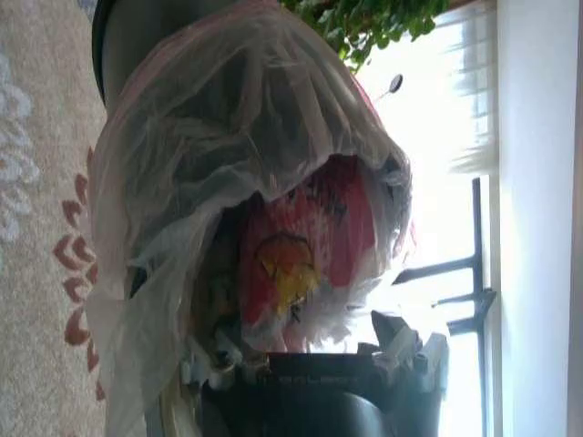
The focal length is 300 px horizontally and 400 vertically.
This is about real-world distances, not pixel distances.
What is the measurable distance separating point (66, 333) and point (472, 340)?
13.178ft

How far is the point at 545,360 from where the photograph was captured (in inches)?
97.31

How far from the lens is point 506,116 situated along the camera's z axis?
2.648 m

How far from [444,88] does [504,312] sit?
183.7 centimetres

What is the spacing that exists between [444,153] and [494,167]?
1.675 feet

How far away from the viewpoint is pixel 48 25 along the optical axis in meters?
0.633

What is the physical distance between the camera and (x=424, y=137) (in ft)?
9.515

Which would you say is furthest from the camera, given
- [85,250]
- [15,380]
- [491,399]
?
[491,399]

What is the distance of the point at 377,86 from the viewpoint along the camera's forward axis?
2.810 meters

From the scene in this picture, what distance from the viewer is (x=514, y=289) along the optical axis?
9.219ft

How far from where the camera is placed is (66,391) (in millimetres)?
562

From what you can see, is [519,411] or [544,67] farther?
[519,411]

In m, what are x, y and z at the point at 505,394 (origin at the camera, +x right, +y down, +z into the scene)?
(2.308, 1.407, 3.191)

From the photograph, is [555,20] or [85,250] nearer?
[85,250]

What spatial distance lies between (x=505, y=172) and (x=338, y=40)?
1931 millimetres

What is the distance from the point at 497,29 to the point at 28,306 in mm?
3458

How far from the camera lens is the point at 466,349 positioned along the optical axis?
139.22 inches

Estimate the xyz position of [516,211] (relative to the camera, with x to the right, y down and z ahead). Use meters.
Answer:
(2.026, -0.077, 2.652)

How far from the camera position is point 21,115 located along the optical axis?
54.5 cm

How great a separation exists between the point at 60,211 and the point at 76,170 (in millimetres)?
89

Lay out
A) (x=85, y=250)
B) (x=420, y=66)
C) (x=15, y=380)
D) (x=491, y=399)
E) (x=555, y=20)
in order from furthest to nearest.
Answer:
(x=491, y=399) → (x=420, y=66) → (x=555, y=20) → (x=85, y=250) → (x=15, y=380)

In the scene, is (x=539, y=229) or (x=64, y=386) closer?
(x=64, y=386)

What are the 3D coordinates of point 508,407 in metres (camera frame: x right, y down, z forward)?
(2.321, 1.494, 3.155)
